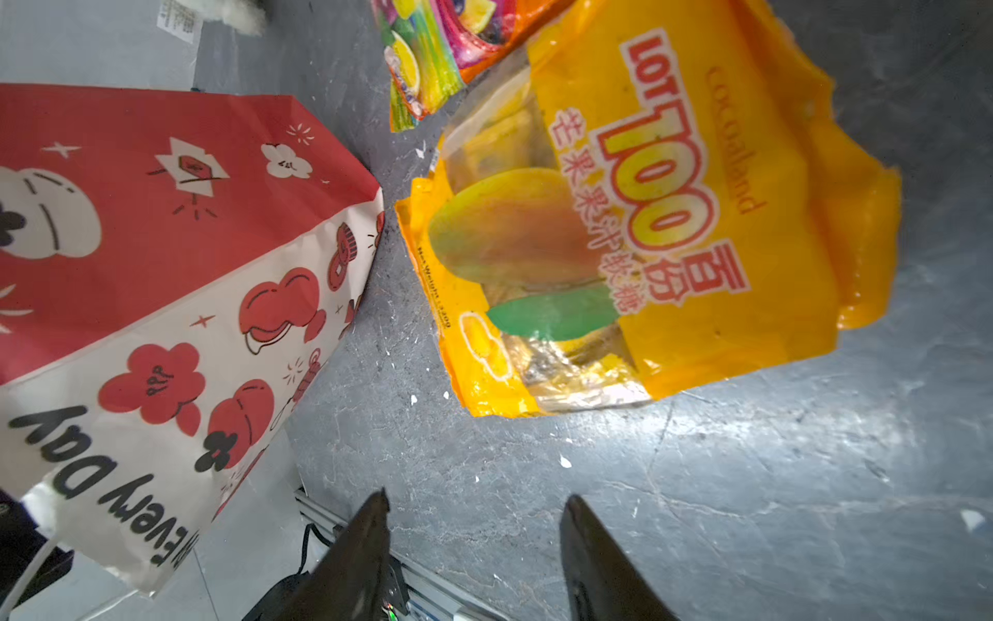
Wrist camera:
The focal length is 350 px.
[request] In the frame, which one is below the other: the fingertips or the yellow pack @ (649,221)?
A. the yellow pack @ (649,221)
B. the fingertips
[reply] B
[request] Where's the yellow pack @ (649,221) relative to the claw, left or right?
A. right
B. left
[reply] A
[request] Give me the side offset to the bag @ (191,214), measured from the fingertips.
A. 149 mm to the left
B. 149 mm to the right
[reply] A
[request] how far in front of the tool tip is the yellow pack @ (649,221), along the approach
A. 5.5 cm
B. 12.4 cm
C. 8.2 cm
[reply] A
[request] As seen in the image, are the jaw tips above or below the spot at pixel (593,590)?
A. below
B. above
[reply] B
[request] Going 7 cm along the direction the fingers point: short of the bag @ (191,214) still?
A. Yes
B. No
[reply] A
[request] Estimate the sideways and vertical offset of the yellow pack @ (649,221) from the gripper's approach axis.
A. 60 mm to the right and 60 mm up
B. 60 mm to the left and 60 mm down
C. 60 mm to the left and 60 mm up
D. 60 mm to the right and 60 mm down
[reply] A
